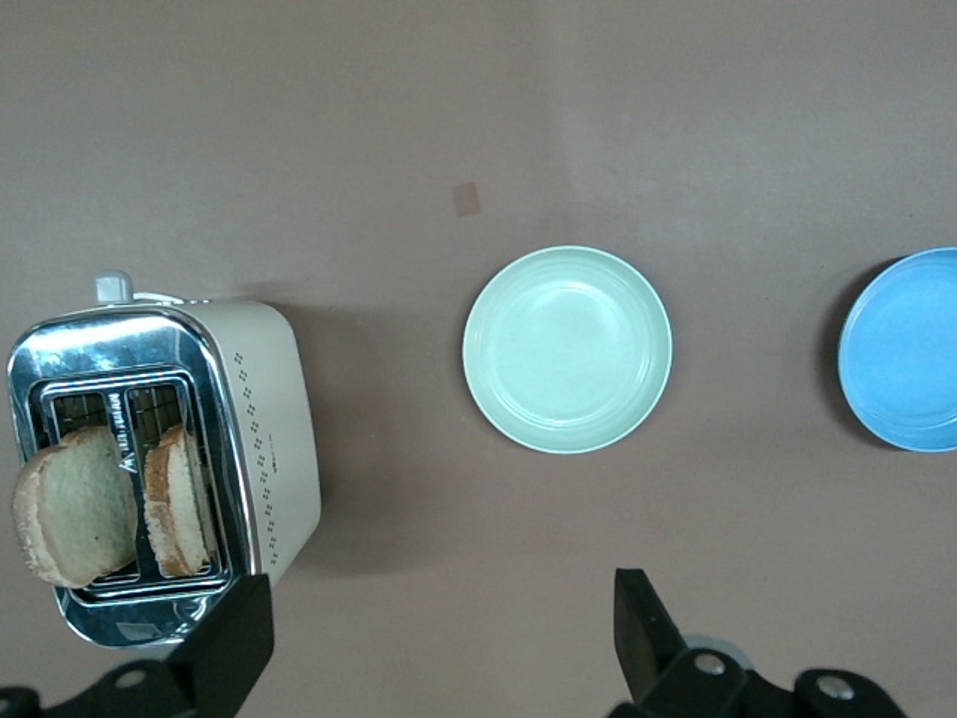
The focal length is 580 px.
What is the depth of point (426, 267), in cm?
56.3
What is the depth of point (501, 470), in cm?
59.0
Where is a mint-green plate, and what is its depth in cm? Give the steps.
Position in the image: (565, 347)
Endpoints: (462, 350), (672, 350)
Span in pixels = 672 - 462 = 210 px
Physical span ≈ 19.9 cm
Depth = focal length * physical span / span in pixels = 580 * 19.9 / 210 = 55.0 cm
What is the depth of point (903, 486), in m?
0.589
